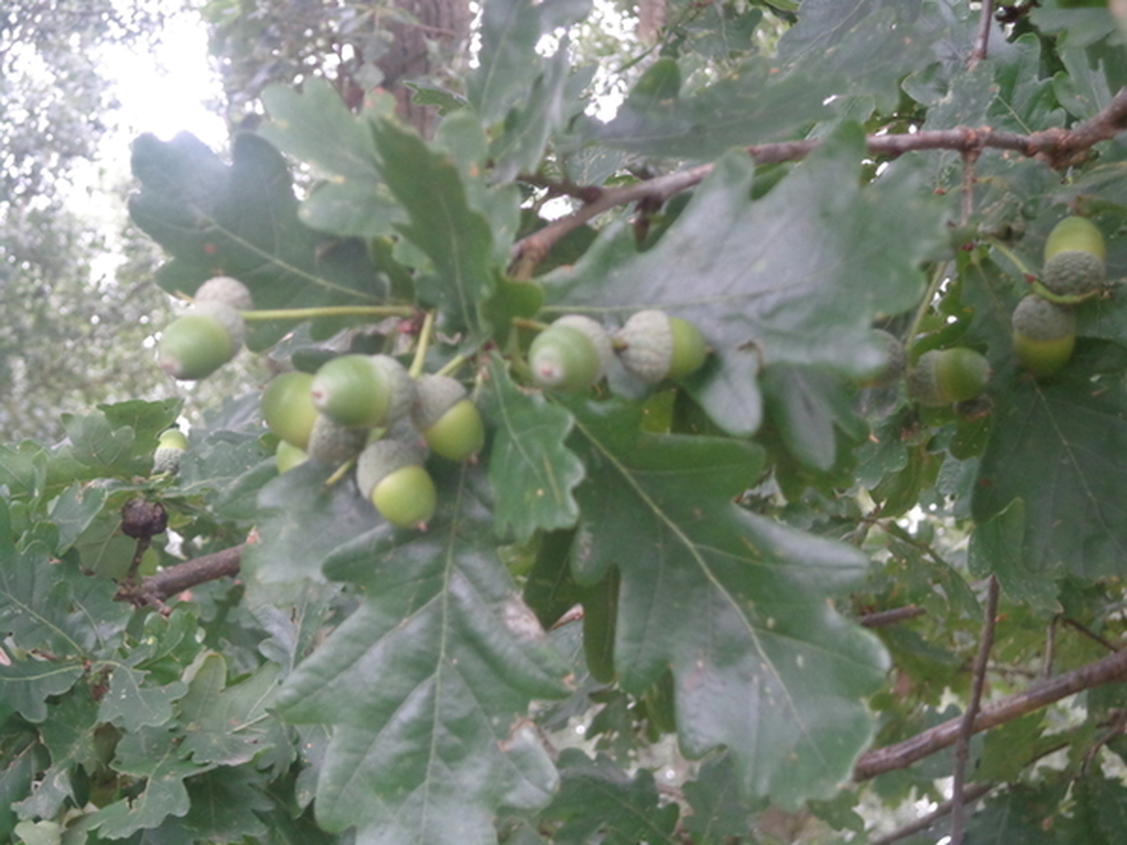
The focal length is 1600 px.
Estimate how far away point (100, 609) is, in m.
0.559
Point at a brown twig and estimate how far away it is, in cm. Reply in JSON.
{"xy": [185, 577], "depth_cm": 62.2}
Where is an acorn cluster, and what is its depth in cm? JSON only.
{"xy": [374, 427], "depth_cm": 34.5}
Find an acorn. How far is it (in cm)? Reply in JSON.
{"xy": [660, 346], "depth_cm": 34.9}
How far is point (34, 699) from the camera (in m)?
0.531
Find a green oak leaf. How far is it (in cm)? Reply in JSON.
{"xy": [724, 603], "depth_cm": 36.6}
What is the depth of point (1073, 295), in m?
0.427
